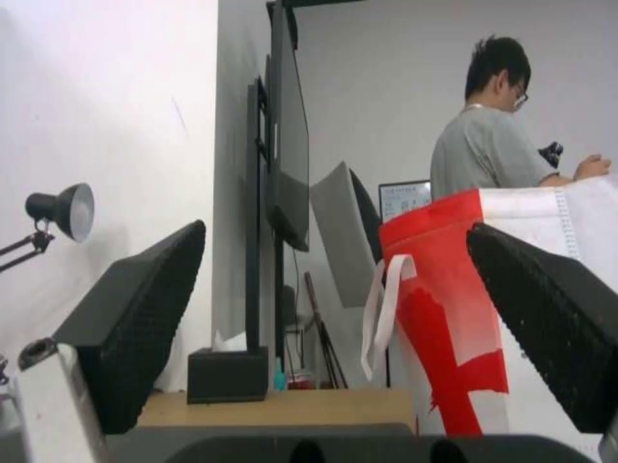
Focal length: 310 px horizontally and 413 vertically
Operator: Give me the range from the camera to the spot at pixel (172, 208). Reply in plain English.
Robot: In this image, the depth of the spot at pixel (172, 208) is roughly 99.9 centimeters.
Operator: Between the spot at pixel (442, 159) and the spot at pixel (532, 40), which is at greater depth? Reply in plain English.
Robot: For the spot at pixel (442, 159) versus the spot at pixel (532, 40), the deeper object is the spot at pixel (532, 40).
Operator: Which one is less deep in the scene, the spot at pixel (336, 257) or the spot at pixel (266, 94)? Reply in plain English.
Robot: Of the spot at pixel (336, 257) and the spot at pixel (266, 94), the lower depth value goes to the spot at pixel (266, 94).
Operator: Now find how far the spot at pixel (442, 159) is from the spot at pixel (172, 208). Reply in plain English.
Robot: A string stretched from the spot at pixel (172, 208) to the spot at pixel (442, 159) would measure 98.0 centimeters.
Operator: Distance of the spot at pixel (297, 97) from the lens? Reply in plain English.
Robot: The distance from the camera to the spot at pixel (297, 97) comes out to 140.1 centimeters.
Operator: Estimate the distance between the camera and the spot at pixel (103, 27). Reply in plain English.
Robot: Along the camera's viewing axis, the spot at pixel (103, 27) is 109.8 centimeters out.
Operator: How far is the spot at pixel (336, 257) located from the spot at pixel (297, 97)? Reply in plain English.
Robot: A straight line from the spot at pixel (336, 257) to the spot at pixel (297, 97) would be 91.3 centimeters long.
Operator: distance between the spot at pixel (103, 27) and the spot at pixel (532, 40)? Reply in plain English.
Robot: A straight line from the spot at pixel (103, 27) to the spot at pixel (532, 40) would be 340.5 centimeters long.
